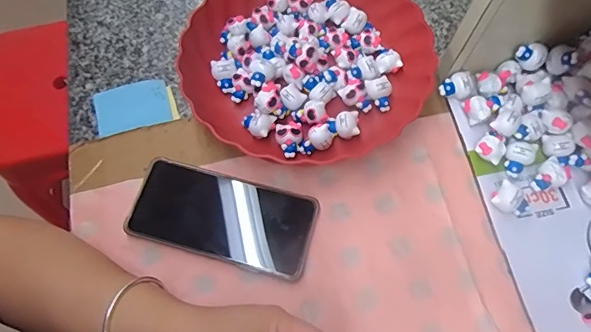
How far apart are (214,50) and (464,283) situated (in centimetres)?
33.2

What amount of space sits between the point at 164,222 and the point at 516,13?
352 mm

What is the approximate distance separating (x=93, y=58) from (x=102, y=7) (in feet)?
0.22

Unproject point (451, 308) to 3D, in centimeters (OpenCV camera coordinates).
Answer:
(13.5, 12.2, 37.4)

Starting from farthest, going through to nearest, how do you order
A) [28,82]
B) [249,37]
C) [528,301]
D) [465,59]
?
[28,82]
[249,37]
[465,59]
[528,301]

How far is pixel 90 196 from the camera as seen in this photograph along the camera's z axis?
1.342 feet

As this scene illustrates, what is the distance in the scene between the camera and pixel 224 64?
0.45 m

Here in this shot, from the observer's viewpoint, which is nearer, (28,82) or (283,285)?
(283,285)

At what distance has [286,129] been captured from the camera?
412 millimetres

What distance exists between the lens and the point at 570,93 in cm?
40.1

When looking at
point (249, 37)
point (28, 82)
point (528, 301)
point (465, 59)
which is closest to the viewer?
point (528, 301)

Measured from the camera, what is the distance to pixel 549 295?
370 millimetres

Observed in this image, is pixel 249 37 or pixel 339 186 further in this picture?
pixel 249 37

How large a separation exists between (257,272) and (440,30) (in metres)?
0.34

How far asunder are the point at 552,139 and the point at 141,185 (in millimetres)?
384

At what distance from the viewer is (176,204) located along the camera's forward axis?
39.9 centimetres

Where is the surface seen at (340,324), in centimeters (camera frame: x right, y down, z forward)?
(3.8, 13.5, 37.1)

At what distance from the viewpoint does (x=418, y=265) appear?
1.274 feet

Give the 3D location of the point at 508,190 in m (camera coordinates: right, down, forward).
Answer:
(0.186, 0.021, 0.380)

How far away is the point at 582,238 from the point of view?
0.39m

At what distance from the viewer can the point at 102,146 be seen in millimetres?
431

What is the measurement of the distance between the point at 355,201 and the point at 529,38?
220 mm

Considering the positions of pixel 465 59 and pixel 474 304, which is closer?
pixel 474 304
